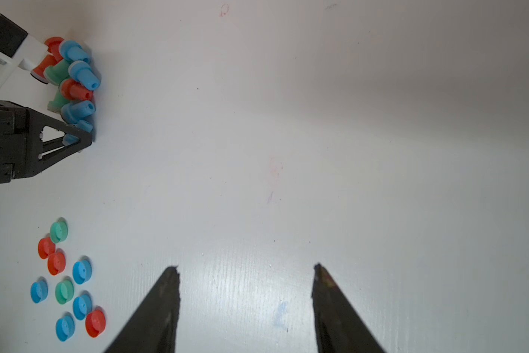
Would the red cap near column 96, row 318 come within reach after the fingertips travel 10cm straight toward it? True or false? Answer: false
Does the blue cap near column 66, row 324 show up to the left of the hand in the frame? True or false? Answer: true
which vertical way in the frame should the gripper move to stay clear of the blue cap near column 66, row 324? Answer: up
